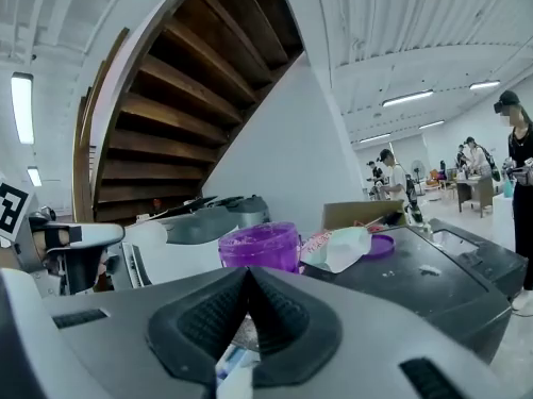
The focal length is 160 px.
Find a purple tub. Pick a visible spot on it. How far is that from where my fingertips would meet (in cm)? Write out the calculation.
Where the fingertips would meet: pixel (242, 262), depth ≈ 10.7 cm
Purple tub: pixel (261, 245), depth ≈ 25.4 cm
Forward = object depth - fingertip depth = 25.4 - 10.7 = 14.7 cm
Right of the fingertips ≈ 2.1 cm
Down from the fingertips ≈ 4.2 cm
Total distance = √(forward² + right² + down²) = √(14.7² + 2.1² + 4.2²) = 15.4 cm
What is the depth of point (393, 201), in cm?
86.7
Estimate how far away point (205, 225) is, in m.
0.625
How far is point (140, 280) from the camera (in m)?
0.517
